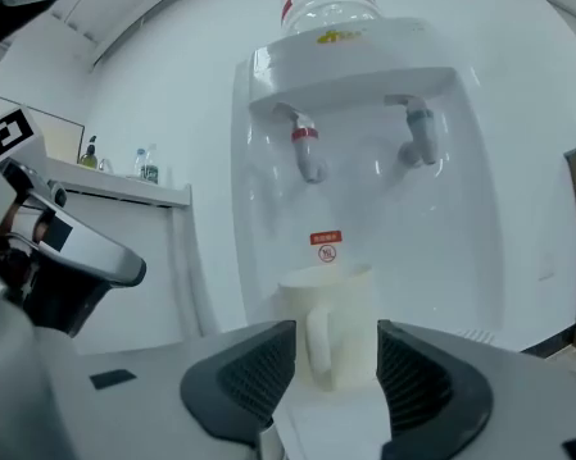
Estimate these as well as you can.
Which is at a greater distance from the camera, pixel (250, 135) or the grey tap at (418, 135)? Pixel (250, 135), it's more distant.
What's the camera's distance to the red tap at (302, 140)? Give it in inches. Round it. It's about 6 inches away.
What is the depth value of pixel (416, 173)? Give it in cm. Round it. It's 16 centimetres away.
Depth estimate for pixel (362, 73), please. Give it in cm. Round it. About 15 centimetres.
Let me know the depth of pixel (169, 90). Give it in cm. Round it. Looks like 81 centimetres.
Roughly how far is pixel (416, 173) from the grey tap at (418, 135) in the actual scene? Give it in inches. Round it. Just about 2 inches.
